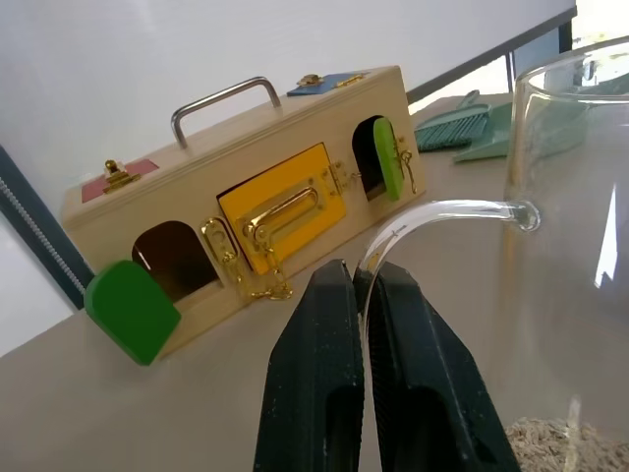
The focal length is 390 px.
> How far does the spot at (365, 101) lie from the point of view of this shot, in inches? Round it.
13
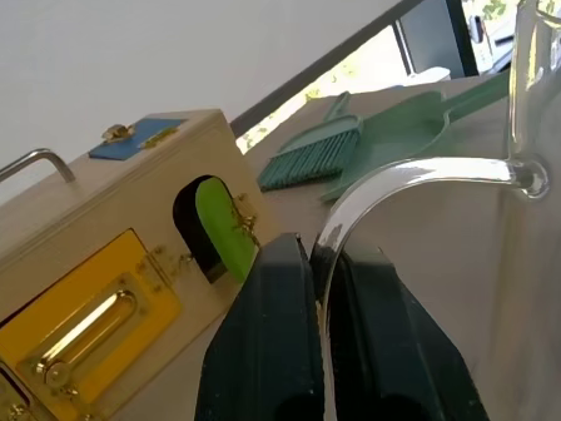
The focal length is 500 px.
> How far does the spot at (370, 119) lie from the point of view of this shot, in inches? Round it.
21
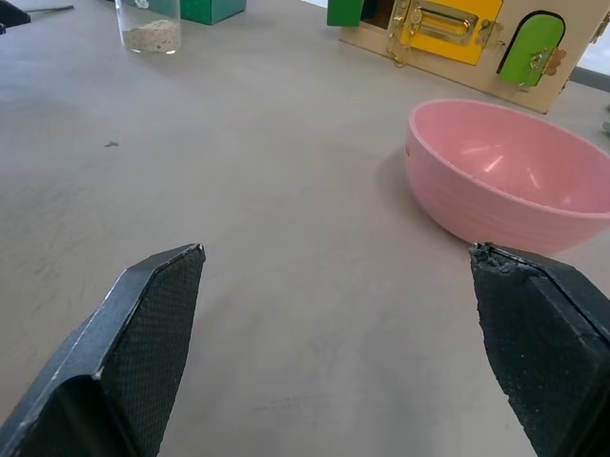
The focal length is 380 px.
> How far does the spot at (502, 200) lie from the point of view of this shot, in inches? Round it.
7
